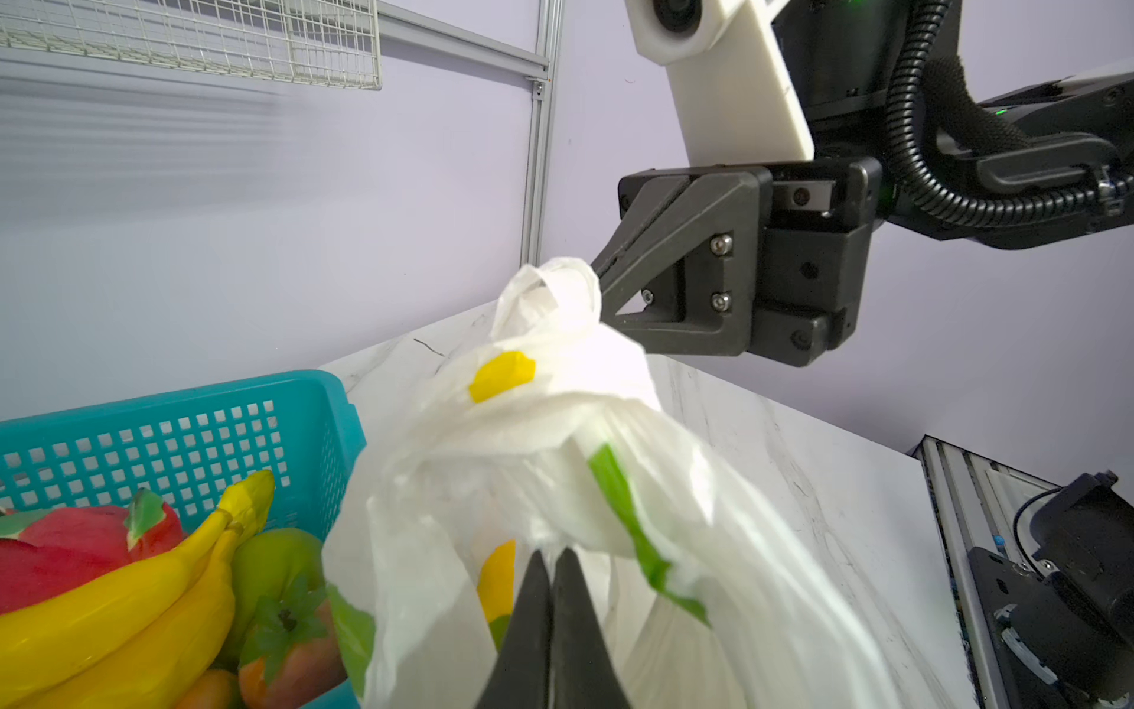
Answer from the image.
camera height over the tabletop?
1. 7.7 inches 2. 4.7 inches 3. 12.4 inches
3. 12.4 inches
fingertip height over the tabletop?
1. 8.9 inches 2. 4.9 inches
1. 8.9 inches
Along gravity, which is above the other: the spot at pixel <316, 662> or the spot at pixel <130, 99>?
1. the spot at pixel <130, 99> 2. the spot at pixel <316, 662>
1. the spot at pixel <130, 99>
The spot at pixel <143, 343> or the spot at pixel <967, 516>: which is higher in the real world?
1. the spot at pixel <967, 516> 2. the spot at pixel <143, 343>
2. the spot at pixel <143, 343>
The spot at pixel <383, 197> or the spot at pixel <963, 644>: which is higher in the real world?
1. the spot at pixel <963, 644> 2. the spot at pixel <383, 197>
2. the spot at pixel <383, 197>
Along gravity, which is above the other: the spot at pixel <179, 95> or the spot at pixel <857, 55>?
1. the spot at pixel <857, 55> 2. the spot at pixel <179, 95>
1. the spot at pixel <857, 55>
